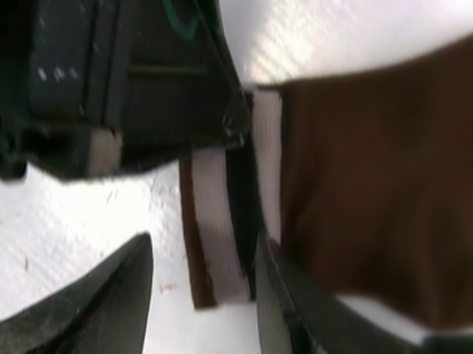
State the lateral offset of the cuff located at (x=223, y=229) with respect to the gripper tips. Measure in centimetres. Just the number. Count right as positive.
0.6
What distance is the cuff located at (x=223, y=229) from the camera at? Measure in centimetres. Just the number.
18.3
